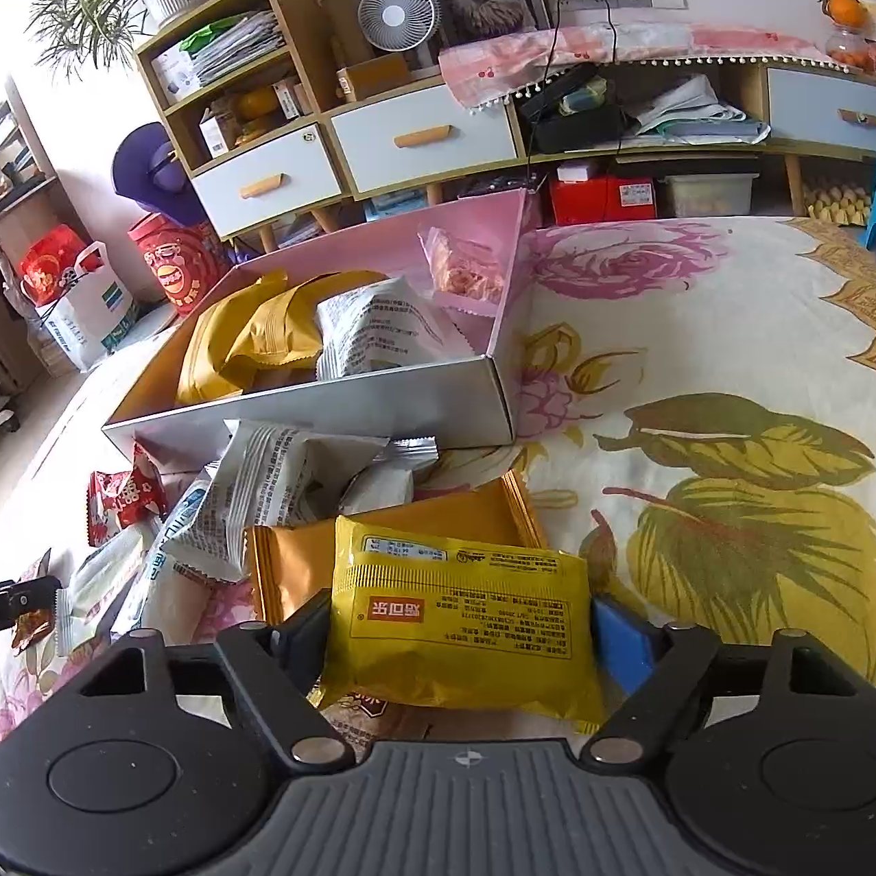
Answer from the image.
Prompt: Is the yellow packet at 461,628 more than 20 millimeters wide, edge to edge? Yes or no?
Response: Yes.

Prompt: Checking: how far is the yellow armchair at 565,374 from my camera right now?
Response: I can't find the yellow armchair in this picture.

